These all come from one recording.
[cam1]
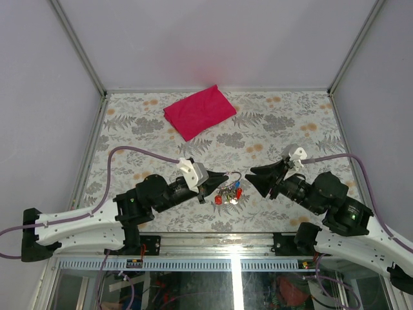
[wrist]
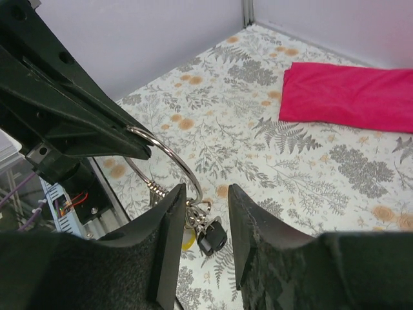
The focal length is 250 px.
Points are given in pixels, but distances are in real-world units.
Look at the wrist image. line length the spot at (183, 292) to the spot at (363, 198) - 0.36 m
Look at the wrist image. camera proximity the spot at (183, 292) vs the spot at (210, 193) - the spot at (183, 292)
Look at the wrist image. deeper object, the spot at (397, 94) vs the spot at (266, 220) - the spot at (397, 94)
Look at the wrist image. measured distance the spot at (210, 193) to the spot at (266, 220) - 0.43 m
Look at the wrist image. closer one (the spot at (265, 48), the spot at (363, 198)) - the spot at (363, 198)
